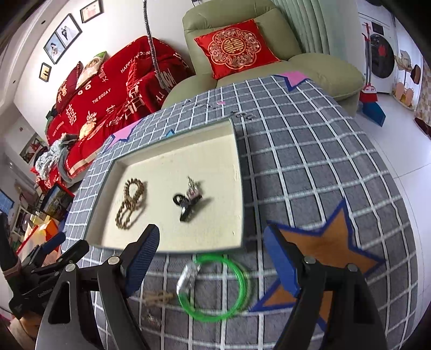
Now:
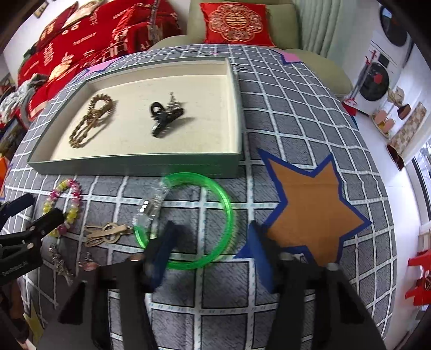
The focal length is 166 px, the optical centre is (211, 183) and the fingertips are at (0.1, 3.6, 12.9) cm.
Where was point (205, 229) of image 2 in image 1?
[227, 293]
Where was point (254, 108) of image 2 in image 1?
[264, 171]
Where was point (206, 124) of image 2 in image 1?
[222, 205]
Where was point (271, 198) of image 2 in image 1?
[278, 265]
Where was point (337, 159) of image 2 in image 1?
[350, 202]
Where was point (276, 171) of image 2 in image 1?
[285, 236]
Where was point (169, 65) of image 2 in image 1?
[182, 137]
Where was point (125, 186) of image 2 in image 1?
[168, 264]
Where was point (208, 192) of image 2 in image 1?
[228, 267]
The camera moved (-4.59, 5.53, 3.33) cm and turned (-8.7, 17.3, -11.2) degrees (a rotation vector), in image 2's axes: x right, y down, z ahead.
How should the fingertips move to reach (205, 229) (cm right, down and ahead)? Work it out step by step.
Same point in image 1: (227, 293)
Lens distortion: noticeable, but triangulation still works here
Corrected for the turn = (227, 293) rotated by (8.7, -17.3, 11.2) degrees = (159, 259)
Shift in x = 159 - 205 = -46 px
Pixels from centre = 159 - 211 = -52 px
Depth = (focal length · move right - pixels from centre · move ahead) / shift = (166 · (-4.59) - (-52) · 3.33) / (-46) = (-761.94 - (-173.16)) / (-46) = -588.78 / (-46) = 12.8 cm
Right of the camera = (x - centre x) · depth / focal length = (205 - 211) · 12.8 / 166 = -0.5 cm
Down from the camera = (y - centre y) · depth / focal length = (229 - 183) · 12.8 / 166 = 3.5 cm
Offset = (right, down, depth) - fingertips = (-0.5, 3.5, 12.8) - (0.1, 3.6, 12.9) = (-0.6, -0.1, -0.1) cm
Between the fingers? yes
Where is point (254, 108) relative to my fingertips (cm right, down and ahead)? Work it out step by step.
Same point in image 1: (264, 171)
Lens distortion: too large to triangulate
Depth by eye ≈ 19.5 cm
Right of the camera ≈ 5.7 cm
Down from the camera ≈ -9.9 cm
Offset = (right, down, depth) - fingertips = (5.7, -9.9, 19.5) - (0.1, 3.6, 12.9) = (5.6, -13.5, 6.6) cm
Between the fingers? no
